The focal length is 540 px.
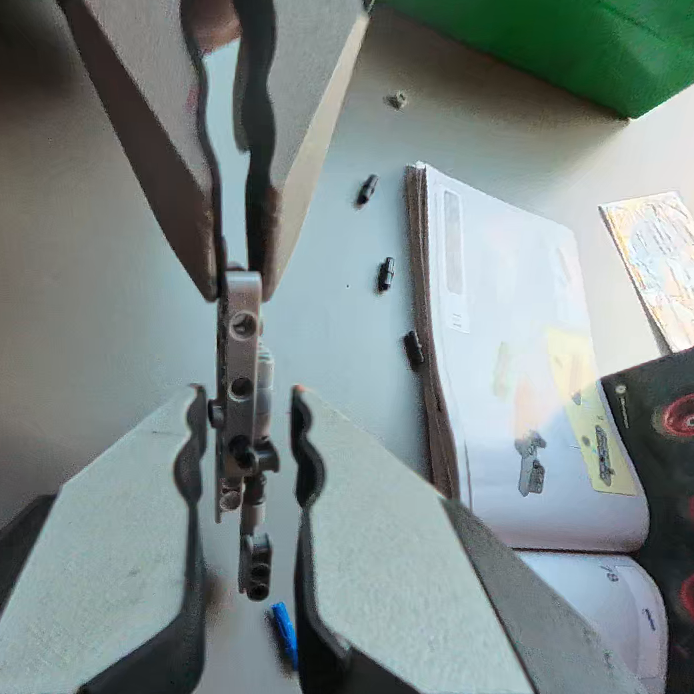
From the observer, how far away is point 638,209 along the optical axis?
0.437 metres

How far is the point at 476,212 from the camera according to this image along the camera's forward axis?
1.059 feet

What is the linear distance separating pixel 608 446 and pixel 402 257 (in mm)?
146

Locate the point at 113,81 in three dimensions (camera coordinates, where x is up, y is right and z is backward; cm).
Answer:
(5.2, -5.0, -11.5)

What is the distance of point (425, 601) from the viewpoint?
73 millimetres

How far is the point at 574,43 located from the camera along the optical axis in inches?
15.67

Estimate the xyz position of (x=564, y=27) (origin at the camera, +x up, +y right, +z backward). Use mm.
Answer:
(178, 119, -387)

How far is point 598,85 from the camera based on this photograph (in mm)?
437

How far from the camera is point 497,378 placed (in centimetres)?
27.9

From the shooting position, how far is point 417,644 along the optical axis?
0.067 meters

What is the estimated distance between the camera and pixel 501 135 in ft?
1.233

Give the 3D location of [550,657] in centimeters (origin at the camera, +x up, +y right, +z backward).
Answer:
(-4.0, 2.5, -6.8)

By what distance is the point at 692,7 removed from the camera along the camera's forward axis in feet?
1.270
